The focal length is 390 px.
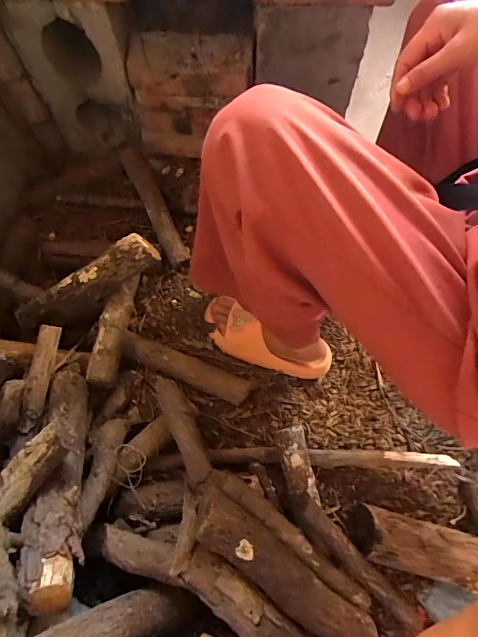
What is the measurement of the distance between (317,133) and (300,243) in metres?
0.10

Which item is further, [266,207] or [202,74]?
[202,74]

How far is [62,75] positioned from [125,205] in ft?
1.00

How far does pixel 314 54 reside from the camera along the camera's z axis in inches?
29.95

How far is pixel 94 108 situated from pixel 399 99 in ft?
2.65

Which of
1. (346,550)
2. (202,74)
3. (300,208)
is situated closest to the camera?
(300,208)

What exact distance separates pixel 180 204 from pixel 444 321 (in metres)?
0.74

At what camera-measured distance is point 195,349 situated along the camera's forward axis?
764 mm

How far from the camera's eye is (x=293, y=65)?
78.6 centimetres

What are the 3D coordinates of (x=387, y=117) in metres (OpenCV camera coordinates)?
(0.298, -0.405, 0.783)

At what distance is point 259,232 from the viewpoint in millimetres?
379

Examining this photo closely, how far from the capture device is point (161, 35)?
0.84 meters

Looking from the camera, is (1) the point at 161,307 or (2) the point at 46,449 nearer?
(2) the point at 46,449

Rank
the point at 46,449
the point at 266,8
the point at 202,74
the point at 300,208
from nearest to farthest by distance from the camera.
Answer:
the point at 300,208 < the point at 46,449 < the point at 266,8 < the point at 202,74

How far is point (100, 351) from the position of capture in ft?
2.20

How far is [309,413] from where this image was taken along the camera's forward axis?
0.74 metres

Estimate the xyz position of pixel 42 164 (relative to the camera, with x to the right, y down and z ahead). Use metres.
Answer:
(-0.559, -0.438, 1.106)

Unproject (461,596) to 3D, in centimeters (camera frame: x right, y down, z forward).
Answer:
(36.6, 45.9, 64.2)

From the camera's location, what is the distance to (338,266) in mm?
366

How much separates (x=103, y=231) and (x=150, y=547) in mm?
680

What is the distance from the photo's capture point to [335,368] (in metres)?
0.81

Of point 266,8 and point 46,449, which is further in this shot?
point 266,8

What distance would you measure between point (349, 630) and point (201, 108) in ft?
3.24
